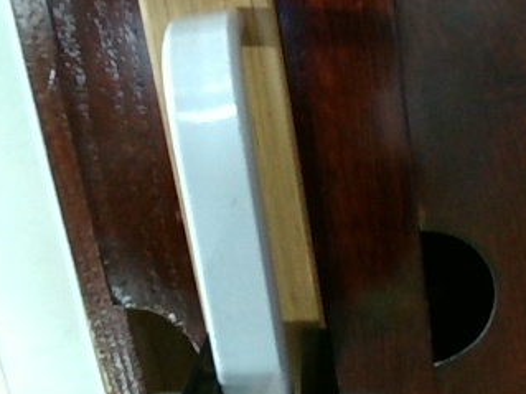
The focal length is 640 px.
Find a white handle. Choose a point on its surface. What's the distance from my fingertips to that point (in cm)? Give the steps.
Where the fingertips would meet: pixel (262, 333), depth ~ 16.3 cm
White handle: pixel (211, 136), depth ~ 12.3 cm
Ahead = object depth - fingertip depth = 12.3 - 16.3 = -4.0 cm
Right of the fingertips ~ -0.7 cm
Down from the fingertips ~ -5.1 cm
Total distance = sqrt(ahead**2 + right**2 + down**2) = sqrt((-4.0)**2 + (-0.7)**2 + (-5.1)**2) = 6.5 cm
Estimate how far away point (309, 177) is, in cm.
17.2
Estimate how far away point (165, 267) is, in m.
0.18
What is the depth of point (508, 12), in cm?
16.5
